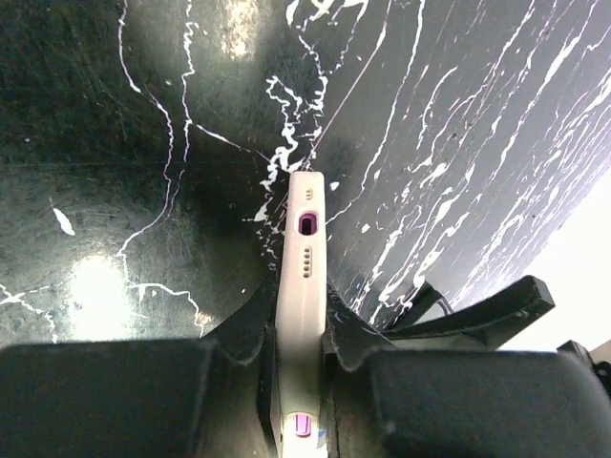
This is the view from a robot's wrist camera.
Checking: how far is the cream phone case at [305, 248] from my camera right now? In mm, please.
108 millimeters.
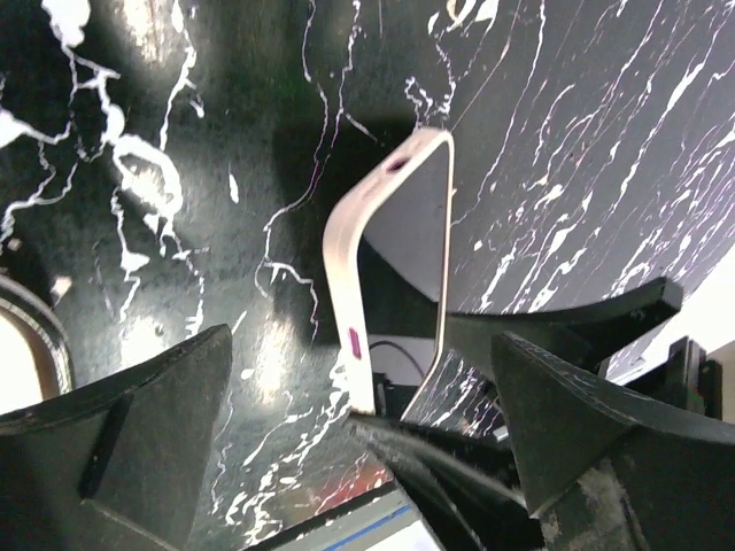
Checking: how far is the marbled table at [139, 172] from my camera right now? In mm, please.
127 millimeters.
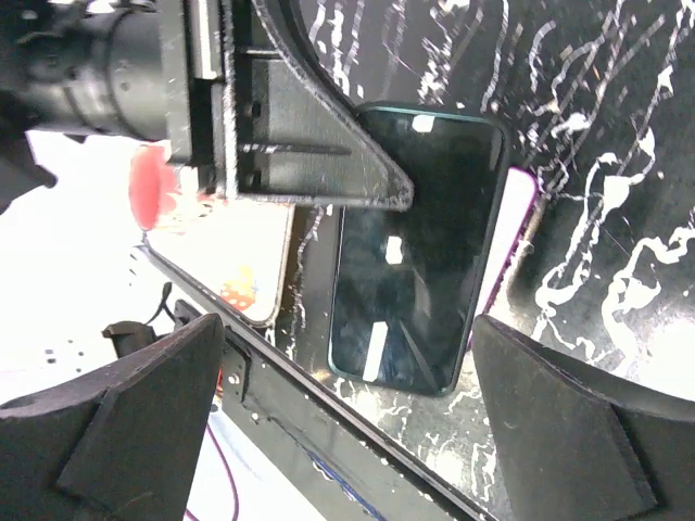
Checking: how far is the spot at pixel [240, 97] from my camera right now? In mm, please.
172 millimeters.
